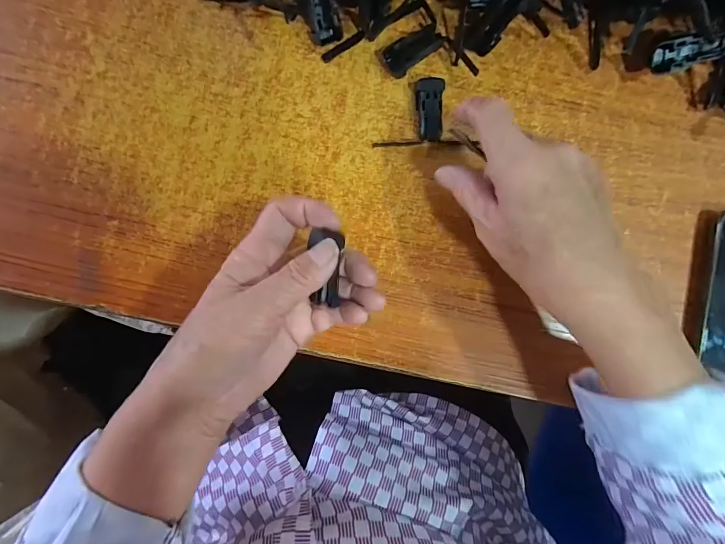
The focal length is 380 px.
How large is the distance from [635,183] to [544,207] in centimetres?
15.1

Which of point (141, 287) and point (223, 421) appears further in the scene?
point (141, 287)

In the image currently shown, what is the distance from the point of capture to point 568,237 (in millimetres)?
195

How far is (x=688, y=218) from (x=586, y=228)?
0.541ft

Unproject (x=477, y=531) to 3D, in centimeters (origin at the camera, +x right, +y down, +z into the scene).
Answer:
(9.1, 20.5, 29.7)

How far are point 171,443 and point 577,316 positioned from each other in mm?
223

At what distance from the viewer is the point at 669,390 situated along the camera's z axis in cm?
18.5

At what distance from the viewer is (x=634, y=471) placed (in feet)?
0.686

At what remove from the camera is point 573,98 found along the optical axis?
290mm

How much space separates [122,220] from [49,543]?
20.0 cm

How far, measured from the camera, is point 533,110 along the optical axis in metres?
0.290

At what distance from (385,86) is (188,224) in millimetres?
184

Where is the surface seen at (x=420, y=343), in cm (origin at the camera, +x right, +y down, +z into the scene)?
(4.4, 5.5, 28.6)

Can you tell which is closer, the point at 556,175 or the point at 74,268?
the point at 556,175

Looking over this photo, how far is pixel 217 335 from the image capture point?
7.38 inches

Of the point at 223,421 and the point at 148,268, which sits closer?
the point at 223,421

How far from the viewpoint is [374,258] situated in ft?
0.943

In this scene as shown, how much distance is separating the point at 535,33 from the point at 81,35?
1.135 ft

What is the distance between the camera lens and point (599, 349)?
195 mm

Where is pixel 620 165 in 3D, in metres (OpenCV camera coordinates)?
(0.198, -0.082, 0.289)

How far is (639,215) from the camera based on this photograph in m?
0.290
